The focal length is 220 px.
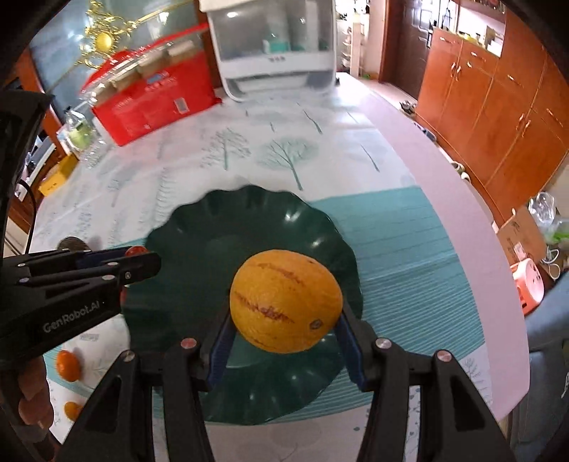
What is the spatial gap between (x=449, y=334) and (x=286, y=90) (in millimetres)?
530

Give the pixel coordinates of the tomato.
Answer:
[135, 250]

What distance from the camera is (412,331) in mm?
174

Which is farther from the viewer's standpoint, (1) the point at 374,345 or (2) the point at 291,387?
(2) the point at 291,387

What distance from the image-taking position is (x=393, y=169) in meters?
0.278

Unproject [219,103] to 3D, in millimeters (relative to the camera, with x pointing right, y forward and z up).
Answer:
(-159, 427, 342)

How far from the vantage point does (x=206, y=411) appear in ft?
0.438

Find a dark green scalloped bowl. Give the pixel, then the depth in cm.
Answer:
[199,256], 22.2 cm

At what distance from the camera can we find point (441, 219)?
23.2 cm

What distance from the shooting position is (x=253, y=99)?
409 mm

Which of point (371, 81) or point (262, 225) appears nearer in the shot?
point (262, 225)

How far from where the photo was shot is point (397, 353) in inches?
2.55

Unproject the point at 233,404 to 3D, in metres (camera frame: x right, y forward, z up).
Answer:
(-0.043, 0.142, -0.133)

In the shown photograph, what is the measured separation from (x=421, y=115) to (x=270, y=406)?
2.306 metres

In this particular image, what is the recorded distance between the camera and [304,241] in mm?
214

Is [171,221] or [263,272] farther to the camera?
[171,221]

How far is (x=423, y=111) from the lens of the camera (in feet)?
4.701

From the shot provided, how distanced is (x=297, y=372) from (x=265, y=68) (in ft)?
1.607

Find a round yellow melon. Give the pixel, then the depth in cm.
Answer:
(284, 302), 8.0 cm

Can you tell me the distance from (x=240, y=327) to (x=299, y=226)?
0.476 ft
